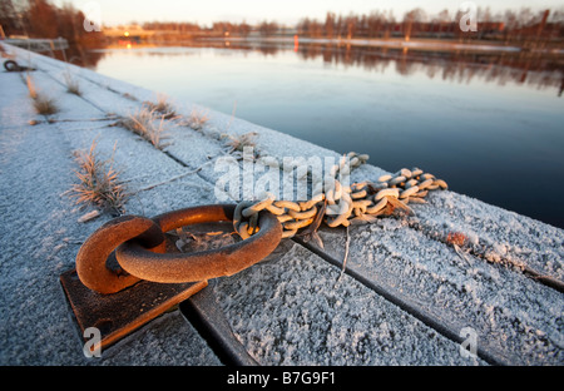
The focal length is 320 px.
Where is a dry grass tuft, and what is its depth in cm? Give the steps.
Location: (98, 182)
Edges: (80, 151), (118, 213)
Size in pixels = √((118 − 80)² + (213 − 151)²) = 73 px
True size ≈ 13.8 cm
Distance = focal length × true size ÷ size in pixels = 320 × 13.8 ÷ 73 = 60.5 cm
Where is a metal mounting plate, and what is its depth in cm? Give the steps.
Location: (122, 305)
Edges: (73, 311), (206, 286)
Size in pixels = √((206 − 73)² + (311 − 286)²) = 135 px
True size ≈ 15.3 cm
Distance = focal length × true size ÷ size in pixels = 320 × 15.3 ÷ 135 = 36.3 cm
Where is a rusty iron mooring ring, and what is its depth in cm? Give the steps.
Location: (162, 265)
Edges: (77, 262), (280, 237)
Size in pixels = √((280 − 77)² + (262 − 237)²) = 205 px
True size ≈ 22.1 cm
Distance = focal length × true size ÷ size in pixels = 320 × 22.1 ÷ 205 = 34.5 cm
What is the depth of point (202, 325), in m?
0.370
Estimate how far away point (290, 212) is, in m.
0.476
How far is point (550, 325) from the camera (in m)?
0.365
